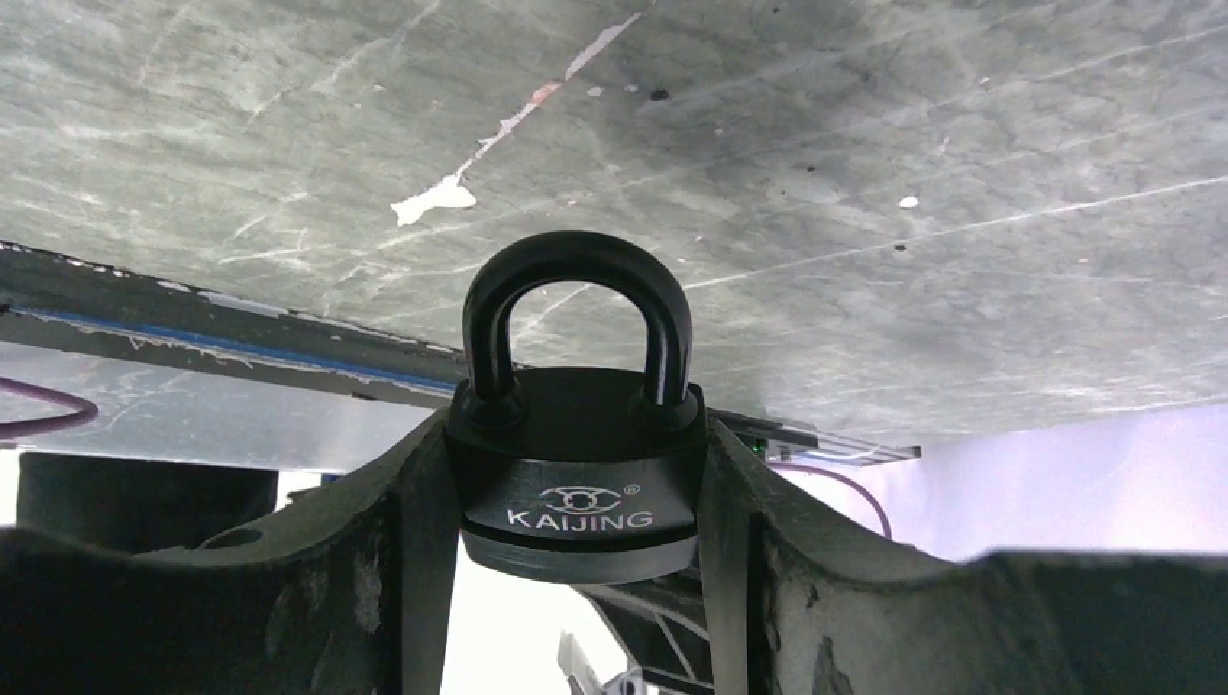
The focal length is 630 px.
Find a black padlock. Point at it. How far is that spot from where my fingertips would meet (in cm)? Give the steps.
Where the fingertips would meet: pixel (586, 424), depth ≈ 14.9 cm
Black padlock: pixel (577, 440), depth ≈ 12.8 cm
Forward = object depth - fingertip depth = 12.8 - 14.9 = -2.1 cm
Right of the fingertips ≈ -0.1 cm
Down from the fingertips ≈ 0.1 cm
Straight-line distance = √(forward² + right² + down²) = √((-2.1)² + (-0.1)² + 0.1²) = 2.1 cm
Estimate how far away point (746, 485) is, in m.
0.098
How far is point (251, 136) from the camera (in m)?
0.167
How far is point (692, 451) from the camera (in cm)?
12.9
